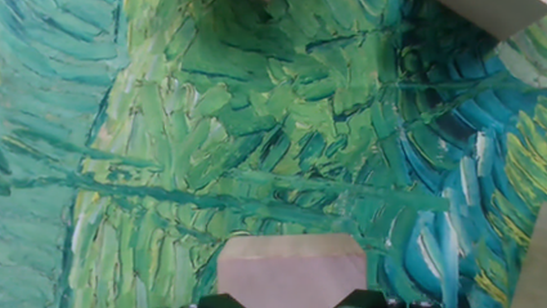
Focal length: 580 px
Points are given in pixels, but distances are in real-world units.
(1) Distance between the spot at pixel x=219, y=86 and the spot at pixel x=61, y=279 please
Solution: approximately 12.2 centimetres
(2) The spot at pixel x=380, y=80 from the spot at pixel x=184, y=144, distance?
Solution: approximately 10.4 centimetres
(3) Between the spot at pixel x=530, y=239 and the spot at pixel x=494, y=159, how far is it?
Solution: approximately 4.4 centimetres
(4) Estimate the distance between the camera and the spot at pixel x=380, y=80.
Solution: approximately 29.2 centimetres
